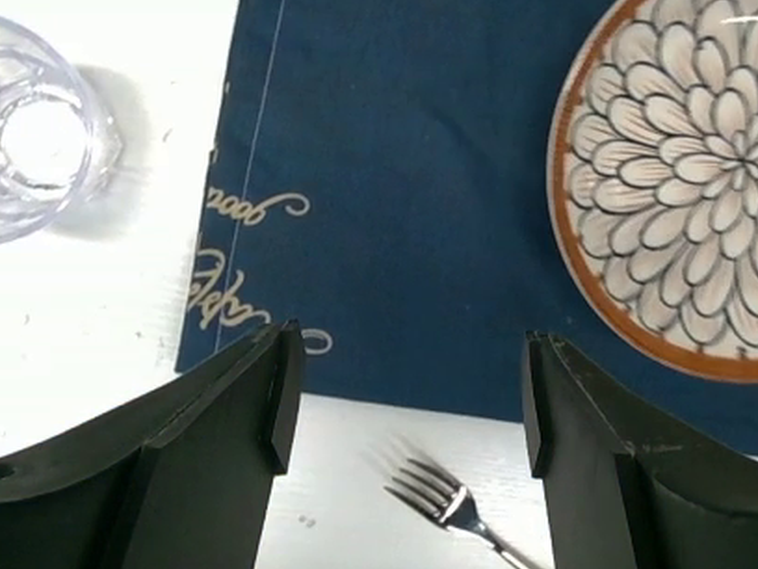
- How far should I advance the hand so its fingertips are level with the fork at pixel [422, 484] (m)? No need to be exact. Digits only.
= 0.08
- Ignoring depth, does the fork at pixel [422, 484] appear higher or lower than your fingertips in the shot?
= lower
